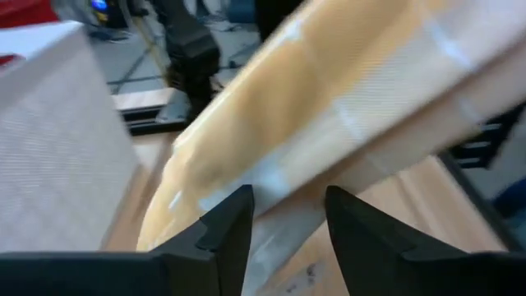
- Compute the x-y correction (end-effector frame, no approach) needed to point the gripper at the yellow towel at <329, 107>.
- 1.3cm right, 3.7cm up
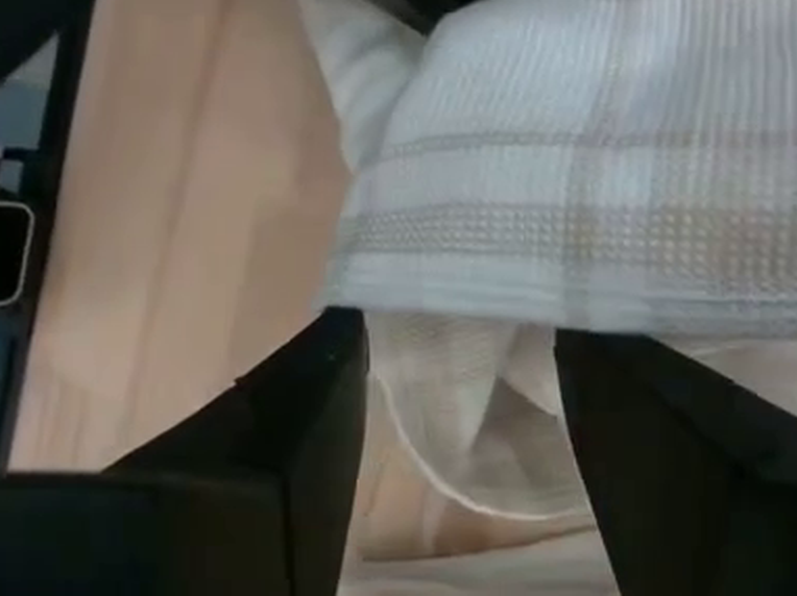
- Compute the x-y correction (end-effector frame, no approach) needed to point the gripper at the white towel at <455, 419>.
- 0.3cm left, 3.6cm down
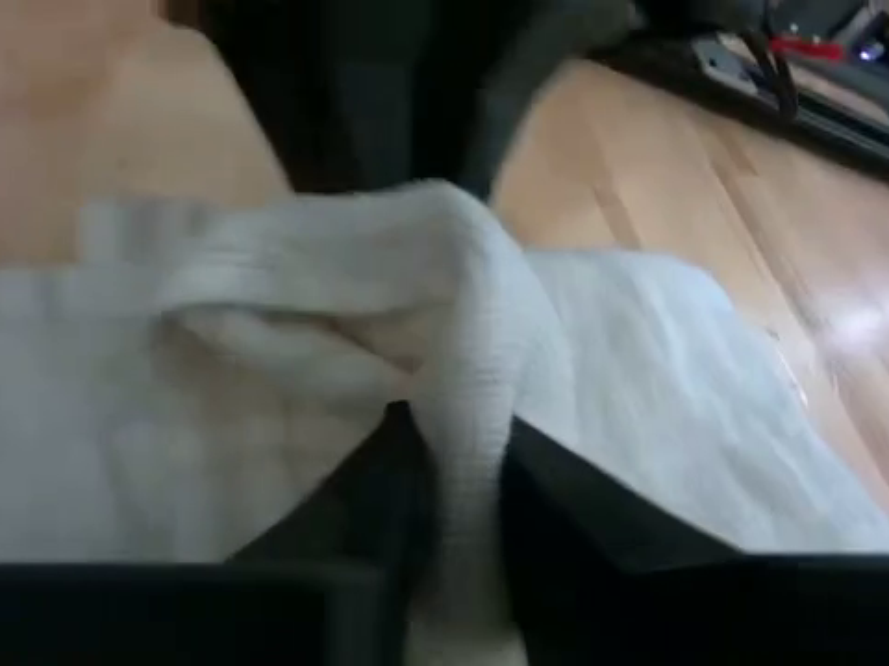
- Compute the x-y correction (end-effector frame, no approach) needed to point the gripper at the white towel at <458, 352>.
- 0.4cm left, 2.1cm up
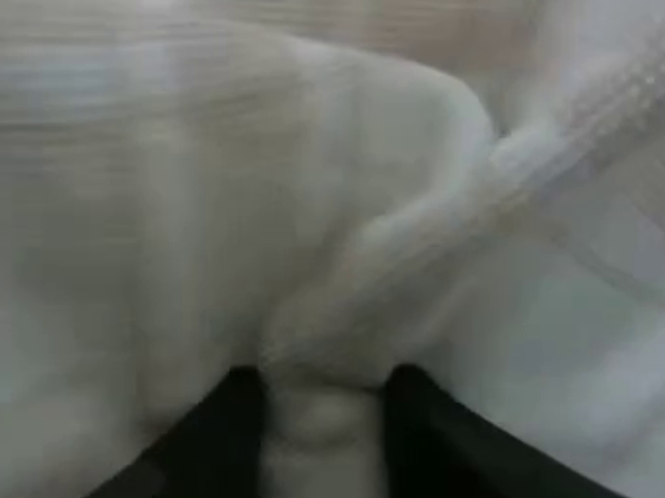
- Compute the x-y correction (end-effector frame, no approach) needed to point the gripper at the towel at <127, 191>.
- 3.3cm left, 3.6cm up
